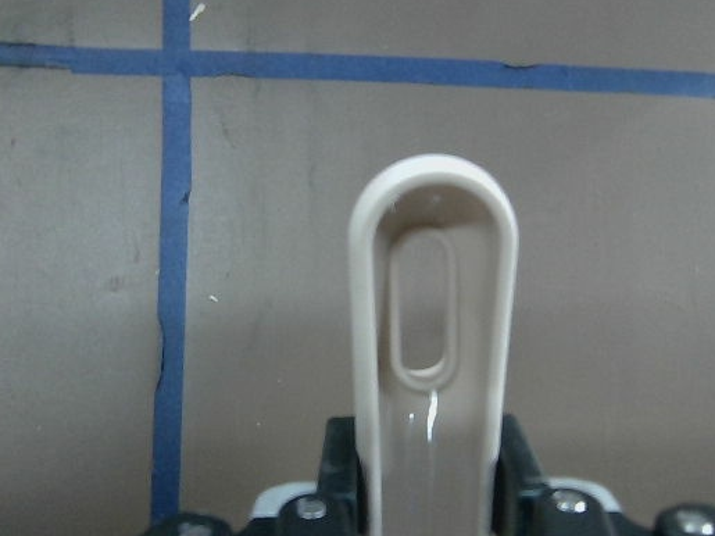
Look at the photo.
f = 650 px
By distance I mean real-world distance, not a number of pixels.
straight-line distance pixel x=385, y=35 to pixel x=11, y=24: 13.7 cm.
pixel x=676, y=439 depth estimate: 23.7 cm.
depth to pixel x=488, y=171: 24.3 cm.
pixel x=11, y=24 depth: 24.3 cm.
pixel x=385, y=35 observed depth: 24.7 cm.
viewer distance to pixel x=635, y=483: 23.5 cm.
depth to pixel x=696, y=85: 24.8 cm.
